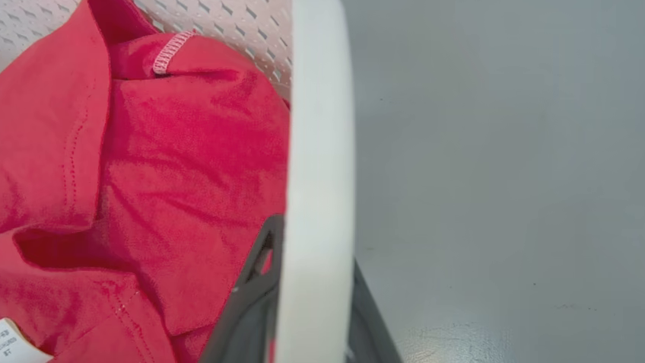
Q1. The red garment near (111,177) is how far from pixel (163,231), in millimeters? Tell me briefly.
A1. Straight-line distance, pixel (163,231) to the red garment near (111,177): 32 millimeters.

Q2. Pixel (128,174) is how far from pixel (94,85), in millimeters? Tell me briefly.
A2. Straight-line distance, pixel (94,85) to pixel (128,174): 40 millimeters.

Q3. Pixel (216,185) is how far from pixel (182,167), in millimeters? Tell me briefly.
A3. Straight-line distance, pixel (182,167) to pixel (216,185): 17 millimeters.

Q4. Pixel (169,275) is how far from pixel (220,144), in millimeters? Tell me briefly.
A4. Straight-line distance, pixel (220,144) to pixel (169,275): 61 millimeters.

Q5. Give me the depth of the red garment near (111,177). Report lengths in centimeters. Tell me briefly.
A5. Along the camera's viewing axis, the red garment near (111,177) is 15.2 centimeters out.

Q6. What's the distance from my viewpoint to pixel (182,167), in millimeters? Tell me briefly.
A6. Pixel (182,167) appears at a camera distance of 157 millimeters.

